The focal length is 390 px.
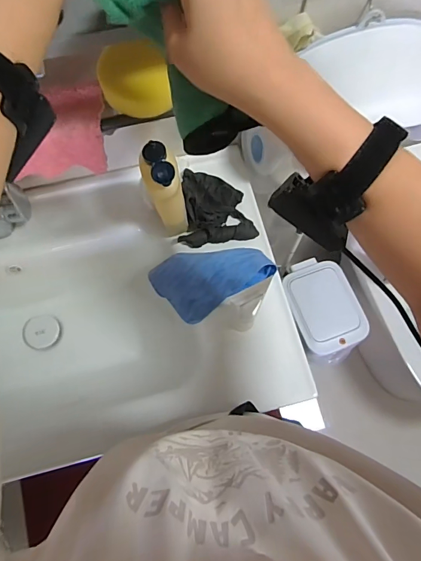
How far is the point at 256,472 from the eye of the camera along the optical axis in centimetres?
28.1

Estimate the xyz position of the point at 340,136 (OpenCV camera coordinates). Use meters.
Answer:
(0.084, -0.093, 0.251)

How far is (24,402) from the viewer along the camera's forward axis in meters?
0.786

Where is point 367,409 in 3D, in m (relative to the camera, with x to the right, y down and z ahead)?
(0.607, 0.501, 1.515)

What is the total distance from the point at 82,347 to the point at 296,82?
698 millimetres

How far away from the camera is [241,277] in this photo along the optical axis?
624 mm

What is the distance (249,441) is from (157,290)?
0.399 metres

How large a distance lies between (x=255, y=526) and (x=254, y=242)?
1.663ft

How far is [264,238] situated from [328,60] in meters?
0.287

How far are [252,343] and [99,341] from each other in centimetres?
33.8

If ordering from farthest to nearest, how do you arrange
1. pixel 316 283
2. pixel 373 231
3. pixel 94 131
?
1. pixel 316 283
2. pixel 94 131
3. pixel 373 231

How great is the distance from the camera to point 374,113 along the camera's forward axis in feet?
1.918

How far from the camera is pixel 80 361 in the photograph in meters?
0.809

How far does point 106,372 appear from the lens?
815mm

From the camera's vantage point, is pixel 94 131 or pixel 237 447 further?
pixel 94 131

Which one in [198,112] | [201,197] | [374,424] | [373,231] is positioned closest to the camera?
[373,231]

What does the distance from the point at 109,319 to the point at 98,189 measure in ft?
0.855

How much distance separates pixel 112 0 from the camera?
280 millimetres

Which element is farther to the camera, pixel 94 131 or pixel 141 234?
pixel 141 234

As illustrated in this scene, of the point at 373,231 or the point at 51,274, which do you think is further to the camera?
the point at 51,274

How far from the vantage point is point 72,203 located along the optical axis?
0.733 m

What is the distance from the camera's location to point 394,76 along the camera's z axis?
0.557m

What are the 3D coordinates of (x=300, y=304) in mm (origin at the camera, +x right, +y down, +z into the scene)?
(268, 72, 1167)
